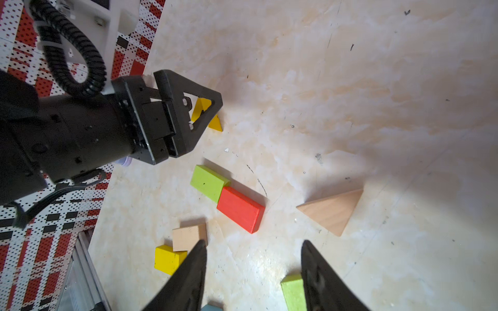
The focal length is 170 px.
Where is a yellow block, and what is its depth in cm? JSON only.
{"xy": [168, 260], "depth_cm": 26.5}
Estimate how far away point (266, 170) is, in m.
0.216
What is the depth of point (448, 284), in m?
0.127
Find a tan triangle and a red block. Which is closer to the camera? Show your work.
Tan triangle: pixel (331, 211), depth ≈ 14.6 cm
Red block: pixel (237, 206), depth ≈ 21.4 cm
Depths: 14.6 < 21.4
Answer: tan triangle
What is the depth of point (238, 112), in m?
0.250
